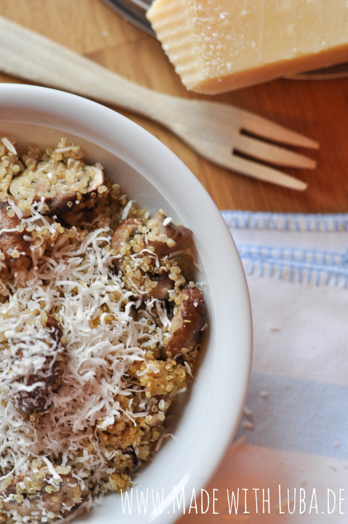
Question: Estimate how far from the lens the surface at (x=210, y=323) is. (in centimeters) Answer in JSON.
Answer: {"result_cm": 24.3}

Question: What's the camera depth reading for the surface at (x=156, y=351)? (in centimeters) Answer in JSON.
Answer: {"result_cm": 23.7}

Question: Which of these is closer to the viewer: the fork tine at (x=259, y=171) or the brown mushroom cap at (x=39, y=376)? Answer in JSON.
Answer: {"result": "brown mushroom cap"}

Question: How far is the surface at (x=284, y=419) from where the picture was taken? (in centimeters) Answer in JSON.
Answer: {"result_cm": 28.9}

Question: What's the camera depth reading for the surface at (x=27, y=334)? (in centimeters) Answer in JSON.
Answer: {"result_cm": 22.0}

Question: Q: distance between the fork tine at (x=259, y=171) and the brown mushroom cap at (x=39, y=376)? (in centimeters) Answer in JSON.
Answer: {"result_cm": 13.4}

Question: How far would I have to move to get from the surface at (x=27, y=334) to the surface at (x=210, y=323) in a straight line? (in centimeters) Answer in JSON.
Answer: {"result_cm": 6.3}

